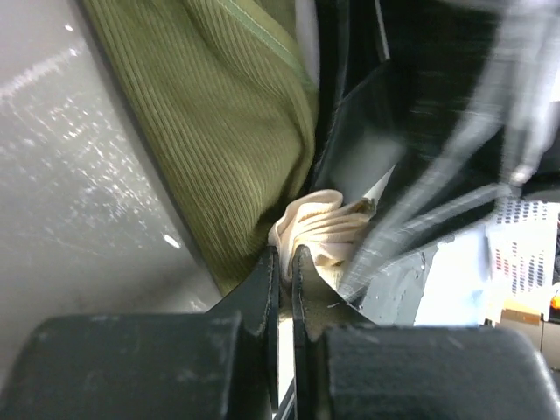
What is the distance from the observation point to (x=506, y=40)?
0.078 metres

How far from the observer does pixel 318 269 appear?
0.152m

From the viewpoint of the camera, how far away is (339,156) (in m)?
0.151

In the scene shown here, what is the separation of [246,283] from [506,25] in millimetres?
91

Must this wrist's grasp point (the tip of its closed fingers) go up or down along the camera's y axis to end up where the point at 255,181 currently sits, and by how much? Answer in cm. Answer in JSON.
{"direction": "up", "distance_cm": 3.0}

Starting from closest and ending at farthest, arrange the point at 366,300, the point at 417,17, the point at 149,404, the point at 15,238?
the point at 149,404
the point at 15,238
the point at 417,17
the point at 366,300

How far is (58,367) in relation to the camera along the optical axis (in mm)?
31

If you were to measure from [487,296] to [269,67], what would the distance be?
31.13 inches

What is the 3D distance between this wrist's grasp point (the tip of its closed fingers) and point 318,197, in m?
0.029

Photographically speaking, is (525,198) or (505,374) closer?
(505,374)

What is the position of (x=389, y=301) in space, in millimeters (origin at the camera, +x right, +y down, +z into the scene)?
(90, 78, 292)

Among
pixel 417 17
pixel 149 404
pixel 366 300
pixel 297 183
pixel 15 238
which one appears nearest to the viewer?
pixel 149 404

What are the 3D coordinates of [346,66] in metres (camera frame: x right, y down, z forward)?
(0.024, -0.055, 0.131)

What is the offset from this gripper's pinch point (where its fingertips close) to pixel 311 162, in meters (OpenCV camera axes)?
(0.011, -0.040, 0.001)

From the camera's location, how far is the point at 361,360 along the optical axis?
31 millimetres

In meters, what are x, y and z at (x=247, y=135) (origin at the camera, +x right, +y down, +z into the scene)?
(-0.013, -0.027, 0.121)

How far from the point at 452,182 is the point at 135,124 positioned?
0.116 meters

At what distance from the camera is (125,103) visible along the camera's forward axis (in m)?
0.108

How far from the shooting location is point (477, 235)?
23.70 inches

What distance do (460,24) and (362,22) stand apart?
4.7 centimetres

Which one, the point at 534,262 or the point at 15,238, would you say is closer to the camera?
the point at 15,238

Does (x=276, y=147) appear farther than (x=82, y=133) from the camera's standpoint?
Yes

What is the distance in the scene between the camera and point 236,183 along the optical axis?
11.9cm

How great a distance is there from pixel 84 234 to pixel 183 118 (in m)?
0.047

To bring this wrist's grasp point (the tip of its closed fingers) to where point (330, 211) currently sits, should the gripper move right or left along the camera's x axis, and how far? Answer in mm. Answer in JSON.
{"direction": "right", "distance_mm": 20}

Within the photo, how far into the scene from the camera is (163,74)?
0.108 m

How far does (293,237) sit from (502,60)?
0.293 feet
